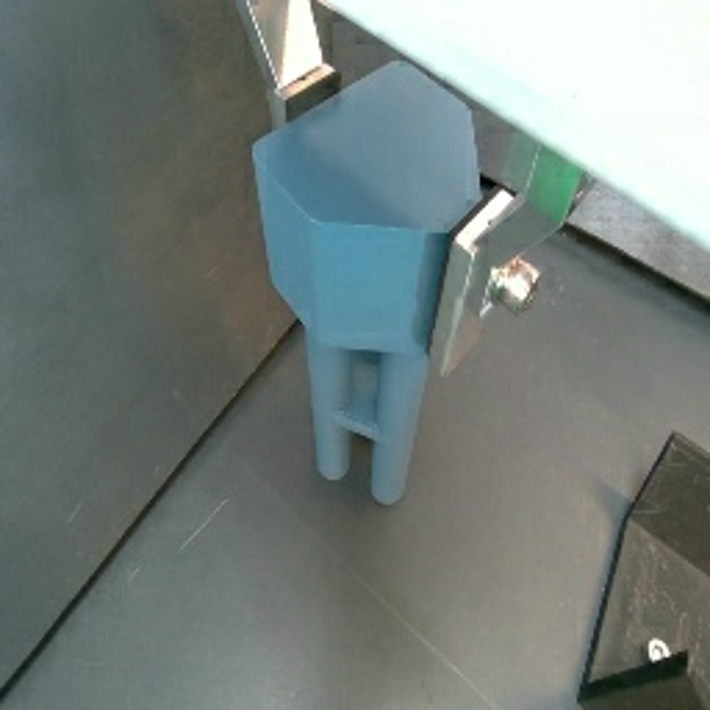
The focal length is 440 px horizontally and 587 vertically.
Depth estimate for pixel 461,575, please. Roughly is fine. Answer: Approximately 0.22 metres.
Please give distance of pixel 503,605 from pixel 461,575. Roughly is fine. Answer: It's about 0.02 metres.
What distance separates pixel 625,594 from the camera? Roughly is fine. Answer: Close to 0.21 metres.
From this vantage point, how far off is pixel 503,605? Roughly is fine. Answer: About 0.21 metres from the camera.
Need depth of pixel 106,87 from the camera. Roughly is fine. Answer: Approximately 0.21 metres.
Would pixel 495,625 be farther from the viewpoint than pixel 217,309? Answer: no
